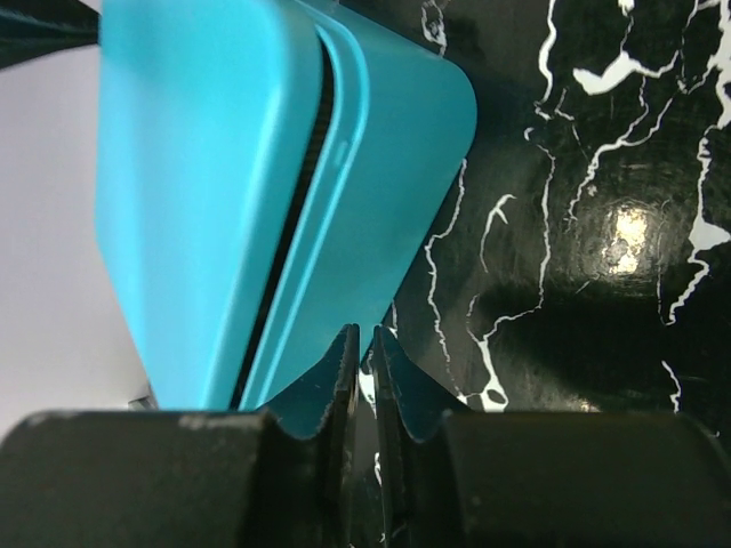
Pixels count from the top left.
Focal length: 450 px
- lens-to-point (x=656, y=99) distance: 114 mm.
- lens-to-point (x=254, y=202) distance: 115 mm.
- lens-to-point (x=680, y=172) distance: 112 mm.
